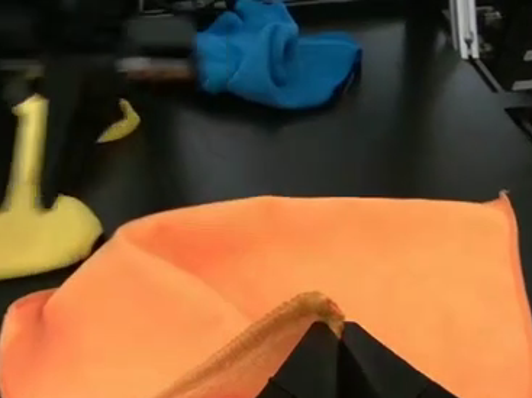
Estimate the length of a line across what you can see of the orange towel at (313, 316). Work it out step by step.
True span ≈ 31.4 cm
Opposite edges: (6, 318), (529, 316)
Apparent span = √((529 - 6)² + (318 - 316)²) = 523 px
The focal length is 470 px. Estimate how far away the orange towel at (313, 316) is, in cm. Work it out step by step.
Distance = focal length × true span / apparent span = 470 × 31.4 / 523 = 28.2 cm
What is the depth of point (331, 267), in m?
0.302
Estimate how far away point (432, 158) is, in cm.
37.8
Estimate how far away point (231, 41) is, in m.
0.443
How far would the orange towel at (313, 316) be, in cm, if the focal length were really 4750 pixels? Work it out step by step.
Distance = focal length × true span / apparent span = 4750 × 31.4 / 523 = 285.2 cm
